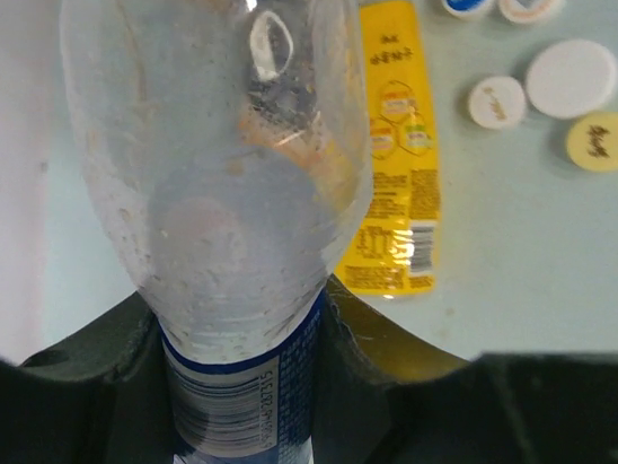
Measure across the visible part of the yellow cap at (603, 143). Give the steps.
Physical size ≈ 2.8 cm
Opposite edges: (603, 113), (603, 171)
Size in pixels = 171 − 113 = 58 px
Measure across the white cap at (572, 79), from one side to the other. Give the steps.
Physical size ≈ 3.7 cm
Opposite edges: (561, 43), (584, 113)
Size in pixels = √((584 − 561)² + (113 − 43)²) = 74 px
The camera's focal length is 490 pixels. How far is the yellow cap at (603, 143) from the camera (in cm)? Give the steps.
Distance from the camera = focal length × physical size ÷ size in pixels = 490 × 2.8 ÷ 58 = 23.7 cm
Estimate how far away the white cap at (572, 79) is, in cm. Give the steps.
Distance from the camera = focal length × physical size ÷ size in pixels = 490 × 3.7 ÷ 74 = 24.5 cm
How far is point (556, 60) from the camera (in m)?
0.25
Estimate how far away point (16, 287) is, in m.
0.69
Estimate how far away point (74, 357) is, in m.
0.07
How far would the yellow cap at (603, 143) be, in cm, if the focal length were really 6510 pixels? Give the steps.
Distance from the camera = focal length × physical size ÷ size in pixels = 6510 × 2.8 ÷ 58 = 314.3 cm
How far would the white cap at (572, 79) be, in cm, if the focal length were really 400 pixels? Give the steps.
Distance from the camera = focal length × physical size ÷ size in pixels = 400 × 3.7 ÷ 74 = 20.0 cm
